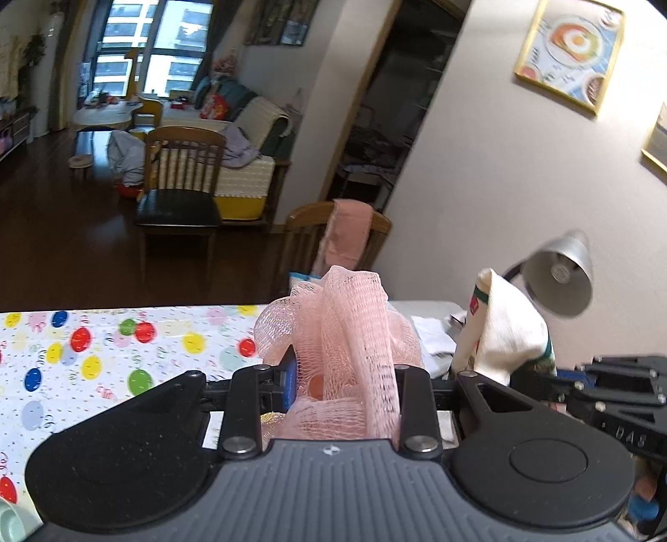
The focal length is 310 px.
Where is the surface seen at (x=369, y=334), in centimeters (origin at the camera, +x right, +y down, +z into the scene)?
(1.3, 1.9, 10.2)

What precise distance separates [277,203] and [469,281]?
145.7 cm

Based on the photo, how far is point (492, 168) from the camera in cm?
81.0

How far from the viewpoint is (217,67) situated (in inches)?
133.04

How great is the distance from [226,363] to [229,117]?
2559mm

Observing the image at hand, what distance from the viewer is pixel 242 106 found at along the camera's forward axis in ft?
7.43

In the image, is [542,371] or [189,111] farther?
[189,111]

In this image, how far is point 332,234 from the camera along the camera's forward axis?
1.13m

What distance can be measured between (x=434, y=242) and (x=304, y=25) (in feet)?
6.42

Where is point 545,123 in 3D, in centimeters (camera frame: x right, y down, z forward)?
(59.1, -42.7, 63.2)

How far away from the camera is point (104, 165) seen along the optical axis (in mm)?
2281

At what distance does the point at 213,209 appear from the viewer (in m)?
1.48

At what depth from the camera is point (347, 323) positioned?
109 millimetres

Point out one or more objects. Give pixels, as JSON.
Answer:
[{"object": "pink mesh sponge", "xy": [346, 329]}]

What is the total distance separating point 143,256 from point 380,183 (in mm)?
2648

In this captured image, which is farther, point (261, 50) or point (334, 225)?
point (261, 50)

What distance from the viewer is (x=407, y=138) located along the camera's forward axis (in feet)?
9.67

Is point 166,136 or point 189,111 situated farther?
point 189,111
